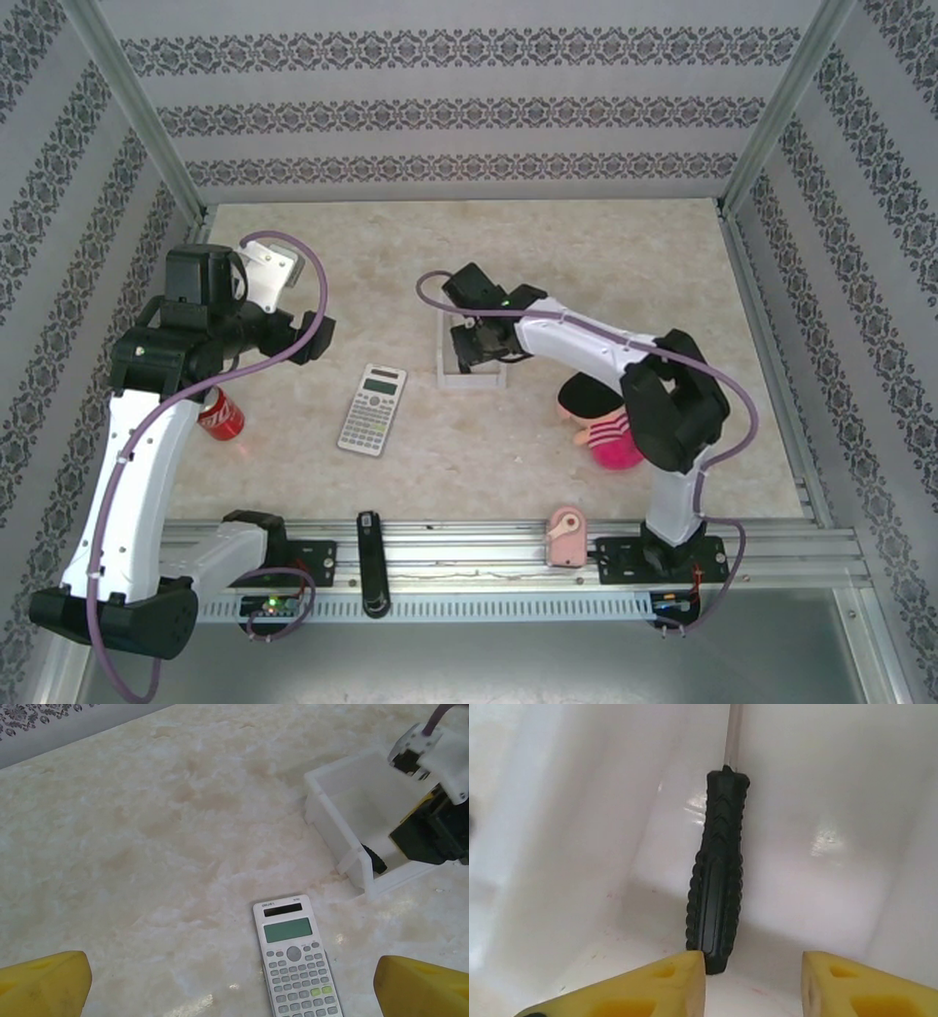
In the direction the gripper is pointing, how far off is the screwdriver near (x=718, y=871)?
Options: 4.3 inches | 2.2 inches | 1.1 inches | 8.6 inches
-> 2.2 inches
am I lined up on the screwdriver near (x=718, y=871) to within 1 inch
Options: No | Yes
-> Yes
